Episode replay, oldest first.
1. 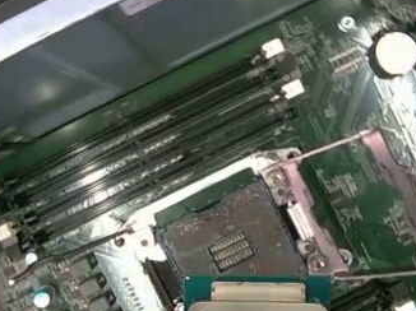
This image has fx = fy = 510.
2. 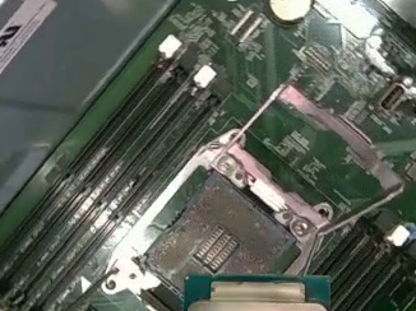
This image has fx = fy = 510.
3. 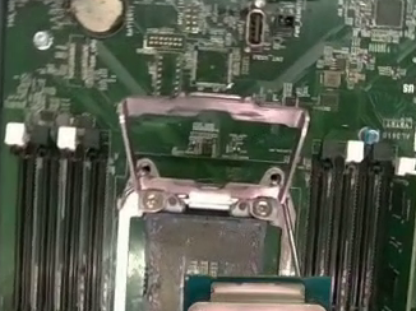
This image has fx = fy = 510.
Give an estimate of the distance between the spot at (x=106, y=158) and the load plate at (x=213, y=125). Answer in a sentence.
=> The vector from the spot at (x=106, y=158) to the load plate at (x=213, y=125) has a length of 1.9 inches.
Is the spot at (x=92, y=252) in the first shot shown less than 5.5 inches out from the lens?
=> No
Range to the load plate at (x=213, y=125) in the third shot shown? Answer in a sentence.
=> Measured from the camera, the load plate at (x=213, y=125) in the third shot shown is 8.7 inches away.
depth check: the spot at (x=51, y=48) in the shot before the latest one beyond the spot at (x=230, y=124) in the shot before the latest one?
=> No
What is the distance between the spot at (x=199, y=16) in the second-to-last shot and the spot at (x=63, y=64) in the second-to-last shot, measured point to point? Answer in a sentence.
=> The vector from the spot at (x=199, y=16) in the second-to-last shot to the spot at (x=63, y=64) in the second-to-last shot has a length of 3.4 inches.
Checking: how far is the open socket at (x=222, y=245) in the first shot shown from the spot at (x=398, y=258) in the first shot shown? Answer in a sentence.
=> The Euclidean distance from the open socket at (x=222, y=245) in the first shot shown to the spot at (x=398, y=258) in the first shot shown measures 3.5 inches.
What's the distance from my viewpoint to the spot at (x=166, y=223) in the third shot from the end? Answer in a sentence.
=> The distance between the lens and the spot at (x=166, y=223) in the third shot from the end is 9.8 inches.
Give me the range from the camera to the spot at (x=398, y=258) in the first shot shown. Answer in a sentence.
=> Along the camera's viewing axis, the spot at (x=398, y=258) in the first shot shown is 9.8 inches out.
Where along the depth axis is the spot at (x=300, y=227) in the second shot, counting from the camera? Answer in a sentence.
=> The distance between the lens and the spot at (x=300, y=227) in the second shot is 9.6 inches.
